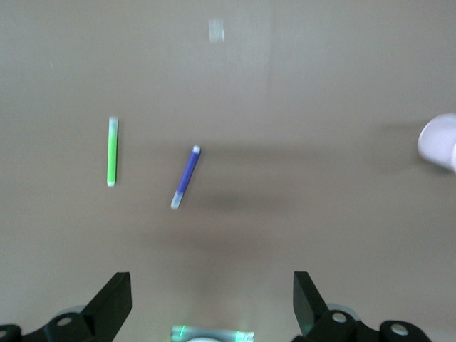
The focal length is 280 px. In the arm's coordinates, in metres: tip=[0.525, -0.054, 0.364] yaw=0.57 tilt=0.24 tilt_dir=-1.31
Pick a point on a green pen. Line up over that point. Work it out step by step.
Green pen: at (112, 120)
Going straight down, the gripper lands at: (239, 144)
Error right in the picture ≈ -0.235 m
Error up in the picture ≈ 0.048 m
Picture right, in the arm's axes = (cos(yaw), sin(yaw)) = (cos(0.57), sin(0.57)) = (0.842, 0.540)
Picture up, in the arm's axes = (-sin(yaw), cos(yaw)) = (-0.540, 0.842)
Move = error right × picture right + error up × picture up = -0.235 × (0.842, 0.540) + 0.048 × (-0.540, 0.842) = (-0.224, -0.086) m
Goal = tip + move = (0.525, -0.054) + (-0.224, -0.086) = (0.301, -0.140) m
Length of the move = √((-0.224)² + (-0.086)²) = 0.240 m
Lined up already (within 0.02 m)? 0.240 ≥ 0.02, so no
